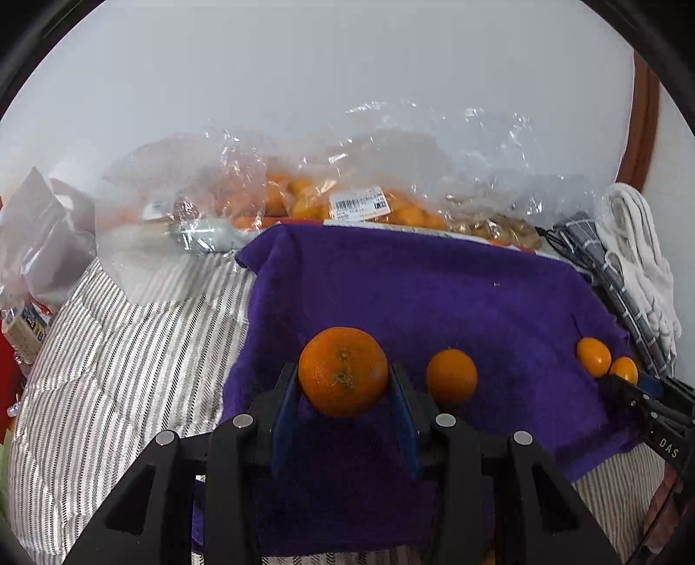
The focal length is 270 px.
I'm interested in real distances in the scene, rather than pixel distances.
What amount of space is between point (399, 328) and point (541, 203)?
243mm

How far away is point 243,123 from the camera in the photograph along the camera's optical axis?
262 millimetres

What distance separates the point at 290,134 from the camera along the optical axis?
10.87 inches

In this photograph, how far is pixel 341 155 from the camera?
24.5cm

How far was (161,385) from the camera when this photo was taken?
13.6cm

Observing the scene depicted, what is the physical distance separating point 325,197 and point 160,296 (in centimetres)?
18.3

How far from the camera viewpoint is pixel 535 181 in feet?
0.79

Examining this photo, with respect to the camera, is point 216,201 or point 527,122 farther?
point 527,122

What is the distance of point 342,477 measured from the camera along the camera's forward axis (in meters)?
0.11

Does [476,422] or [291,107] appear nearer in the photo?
[476,422]

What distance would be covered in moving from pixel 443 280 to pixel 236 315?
0.569ft

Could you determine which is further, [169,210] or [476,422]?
[169,210]

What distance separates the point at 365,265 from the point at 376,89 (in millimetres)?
232

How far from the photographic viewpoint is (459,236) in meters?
0.24

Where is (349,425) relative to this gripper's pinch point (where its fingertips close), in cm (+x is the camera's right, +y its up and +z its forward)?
(0.3, -3.1, 0.2)

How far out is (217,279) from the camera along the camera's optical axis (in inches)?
8.17

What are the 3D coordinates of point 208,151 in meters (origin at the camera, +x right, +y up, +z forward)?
(-0.140, 0.156, 0.218)

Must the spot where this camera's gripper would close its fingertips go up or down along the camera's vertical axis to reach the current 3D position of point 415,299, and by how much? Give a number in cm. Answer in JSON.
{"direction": "up", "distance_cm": 3.7}

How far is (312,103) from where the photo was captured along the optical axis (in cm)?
25.6

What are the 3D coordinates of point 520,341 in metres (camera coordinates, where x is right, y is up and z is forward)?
(0.147, -0.033, 0.185)

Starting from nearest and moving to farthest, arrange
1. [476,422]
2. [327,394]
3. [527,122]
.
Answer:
[327,394]
[476,422]
[527,122]

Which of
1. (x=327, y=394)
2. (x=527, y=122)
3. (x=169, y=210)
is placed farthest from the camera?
(x=527, y=122)

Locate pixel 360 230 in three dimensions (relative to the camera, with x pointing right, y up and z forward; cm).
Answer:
(1.4, 5.8, 21.2)

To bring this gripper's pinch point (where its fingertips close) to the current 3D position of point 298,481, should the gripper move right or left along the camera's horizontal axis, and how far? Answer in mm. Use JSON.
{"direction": "left", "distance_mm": 22}

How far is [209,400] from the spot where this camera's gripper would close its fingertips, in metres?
0.08

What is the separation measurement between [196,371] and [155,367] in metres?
0.03

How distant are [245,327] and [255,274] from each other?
0.185 feet
